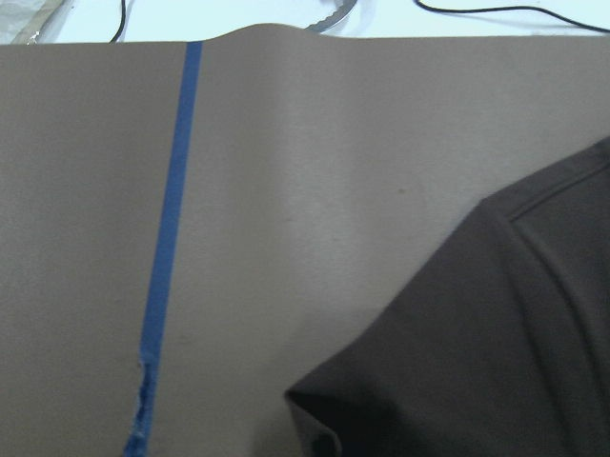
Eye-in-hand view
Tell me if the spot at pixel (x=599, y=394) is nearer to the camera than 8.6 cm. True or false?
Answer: False.
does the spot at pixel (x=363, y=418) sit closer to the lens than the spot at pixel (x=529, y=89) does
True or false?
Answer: True.
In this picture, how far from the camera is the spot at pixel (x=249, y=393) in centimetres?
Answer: About 19.1 cm.
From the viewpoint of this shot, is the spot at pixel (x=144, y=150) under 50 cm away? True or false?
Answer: True.
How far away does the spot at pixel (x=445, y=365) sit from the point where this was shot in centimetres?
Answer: About 19.6 cm.
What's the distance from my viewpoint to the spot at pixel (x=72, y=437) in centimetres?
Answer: About 18.4 cm.
